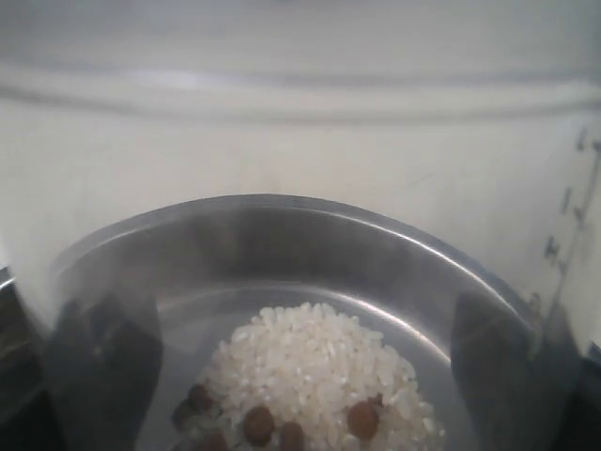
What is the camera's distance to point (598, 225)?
233 mm

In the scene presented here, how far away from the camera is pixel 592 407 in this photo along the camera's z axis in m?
0.070

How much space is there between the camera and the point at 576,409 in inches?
2.78

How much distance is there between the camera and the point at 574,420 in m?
0.067
